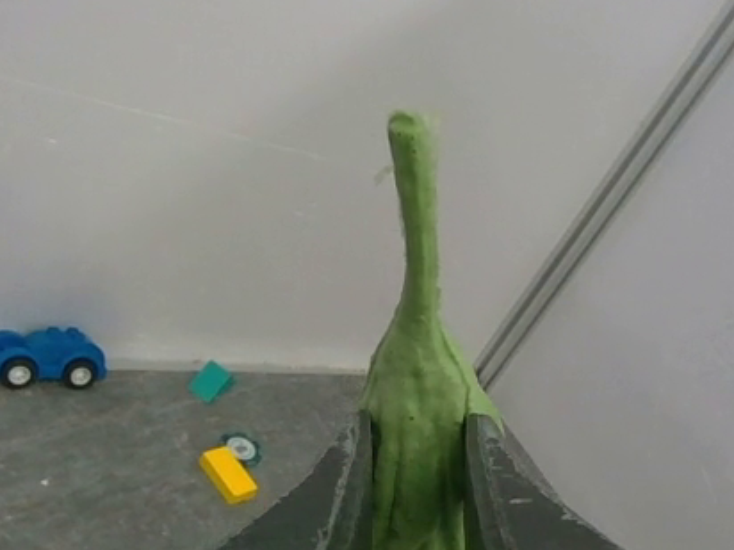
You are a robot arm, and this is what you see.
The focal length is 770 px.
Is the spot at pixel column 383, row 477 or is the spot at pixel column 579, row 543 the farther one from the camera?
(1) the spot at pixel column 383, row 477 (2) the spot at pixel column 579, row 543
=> 1
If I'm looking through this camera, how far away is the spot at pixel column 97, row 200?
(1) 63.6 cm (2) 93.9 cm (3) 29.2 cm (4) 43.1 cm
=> 1
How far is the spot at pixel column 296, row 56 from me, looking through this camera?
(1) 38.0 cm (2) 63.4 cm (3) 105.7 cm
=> 2
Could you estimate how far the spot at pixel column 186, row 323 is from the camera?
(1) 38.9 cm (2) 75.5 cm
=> 2
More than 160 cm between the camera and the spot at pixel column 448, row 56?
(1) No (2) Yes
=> 1
